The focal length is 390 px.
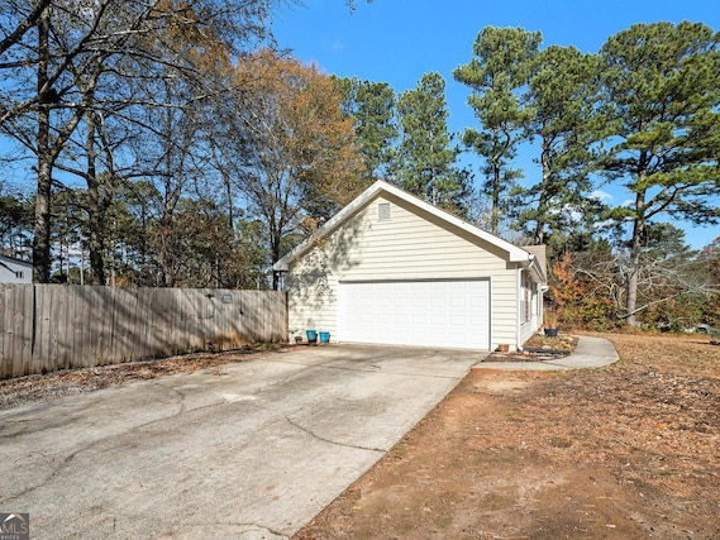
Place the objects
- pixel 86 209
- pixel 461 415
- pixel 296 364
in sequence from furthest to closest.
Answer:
pixel 86 209, pixel 296 364, pixel 461 415

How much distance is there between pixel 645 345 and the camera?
41.6ft

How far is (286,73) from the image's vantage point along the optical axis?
623 inches

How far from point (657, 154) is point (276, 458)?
23.1 meters

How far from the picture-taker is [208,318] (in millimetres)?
10533

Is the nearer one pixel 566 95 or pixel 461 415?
pixel 461 415

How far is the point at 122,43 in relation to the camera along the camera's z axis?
265 inches

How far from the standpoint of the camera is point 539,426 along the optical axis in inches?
183

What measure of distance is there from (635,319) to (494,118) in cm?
1269

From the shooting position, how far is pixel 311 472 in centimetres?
346

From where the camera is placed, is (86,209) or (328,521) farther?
(86,209)

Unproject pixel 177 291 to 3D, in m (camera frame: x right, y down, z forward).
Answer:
(-4.64, 0.55, 9.81)

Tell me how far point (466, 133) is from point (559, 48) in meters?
6.43

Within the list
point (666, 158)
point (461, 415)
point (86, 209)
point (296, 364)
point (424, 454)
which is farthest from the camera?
point (666, 158)

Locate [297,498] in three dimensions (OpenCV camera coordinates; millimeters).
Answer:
(-482, 1772, 2999)

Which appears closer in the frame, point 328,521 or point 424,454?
point 328,521

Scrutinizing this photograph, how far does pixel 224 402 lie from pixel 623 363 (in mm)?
8443

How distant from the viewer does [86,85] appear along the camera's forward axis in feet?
27.1

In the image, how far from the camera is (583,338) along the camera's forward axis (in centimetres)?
1432

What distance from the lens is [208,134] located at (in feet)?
25.9

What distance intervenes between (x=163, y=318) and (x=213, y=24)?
255 inches

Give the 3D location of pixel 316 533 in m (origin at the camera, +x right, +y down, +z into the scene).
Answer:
(-0.29, 1.74, 2.57)

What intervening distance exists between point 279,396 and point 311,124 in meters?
11.8
